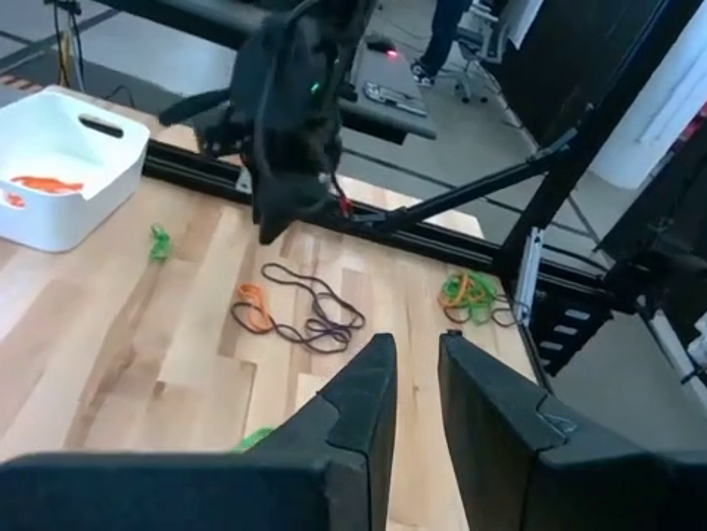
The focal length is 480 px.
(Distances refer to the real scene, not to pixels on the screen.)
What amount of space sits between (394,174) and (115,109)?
2.347m

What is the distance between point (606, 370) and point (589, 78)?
8.643 ft

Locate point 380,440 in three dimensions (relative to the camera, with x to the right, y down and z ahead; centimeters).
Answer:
(0.4, 2.5, 6.8)

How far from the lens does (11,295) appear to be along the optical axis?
46.5cm

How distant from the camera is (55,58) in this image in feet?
8.929

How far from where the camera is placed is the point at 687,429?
2.076 meters

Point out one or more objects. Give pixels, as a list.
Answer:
- single green band (161, 239)

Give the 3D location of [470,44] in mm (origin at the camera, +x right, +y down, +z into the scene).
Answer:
(1317, -2473, 5303)

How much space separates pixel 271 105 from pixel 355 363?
30.6cm

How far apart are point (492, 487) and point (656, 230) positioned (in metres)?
0.846

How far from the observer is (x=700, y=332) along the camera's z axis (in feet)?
7.733

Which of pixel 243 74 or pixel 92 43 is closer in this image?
pixel 243 74

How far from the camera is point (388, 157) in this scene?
3207 millimetres

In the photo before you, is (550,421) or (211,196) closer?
(550,421)

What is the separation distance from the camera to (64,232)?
0.507 meters

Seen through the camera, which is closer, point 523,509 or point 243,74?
point 523,509

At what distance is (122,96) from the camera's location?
2.617m

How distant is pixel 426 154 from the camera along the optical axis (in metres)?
3.463
